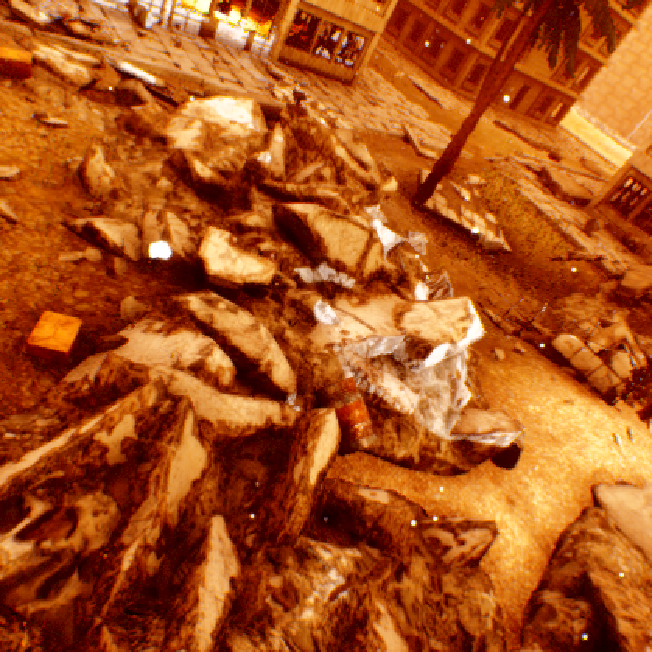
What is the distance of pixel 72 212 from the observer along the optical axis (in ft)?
24.0

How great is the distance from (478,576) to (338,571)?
2507 millimetres

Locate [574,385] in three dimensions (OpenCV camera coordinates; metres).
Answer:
(5.82, 1.39, 11.79)

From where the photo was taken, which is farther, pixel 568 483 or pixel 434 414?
pixel 568 483

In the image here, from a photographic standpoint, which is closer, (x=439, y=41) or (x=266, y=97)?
(x=266, y=97)

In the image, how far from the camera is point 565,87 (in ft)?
141

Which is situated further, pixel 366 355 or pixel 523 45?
pixel 523 45

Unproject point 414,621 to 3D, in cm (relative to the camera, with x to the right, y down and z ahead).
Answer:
(92, 310, 522)

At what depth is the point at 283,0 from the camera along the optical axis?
68.6 ft

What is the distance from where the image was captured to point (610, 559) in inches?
284

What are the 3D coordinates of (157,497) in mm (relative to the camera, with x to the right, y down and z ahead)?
(-1349, 1373, 3955)

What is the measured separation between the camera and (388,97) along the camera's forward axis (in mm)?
27796

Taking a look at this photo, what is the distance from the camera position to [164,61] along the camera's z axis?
16.5 metres

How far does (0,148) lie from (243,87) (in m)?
12.3

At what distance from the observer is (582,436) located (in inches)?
395

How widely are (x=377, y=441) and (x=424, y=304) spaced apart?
3.08m

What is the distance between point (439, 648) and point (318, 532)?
1.79m

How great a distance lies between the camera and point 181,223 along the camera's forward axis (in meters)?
7.49

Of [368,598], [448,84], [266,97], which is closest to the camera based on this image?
[368,598]

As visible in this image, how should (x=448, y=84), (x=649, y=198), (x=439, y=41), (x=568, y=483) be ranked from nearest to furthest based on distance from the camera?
(x=568, y=483), (x=649, y=198), (x=448, y=84), (x=439, y=41)

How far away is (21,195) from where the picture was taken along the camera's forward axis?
23.2 feet

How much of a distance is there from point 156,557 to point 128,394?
1.34 m

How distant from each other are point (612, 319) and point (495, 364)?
7471 millimetres
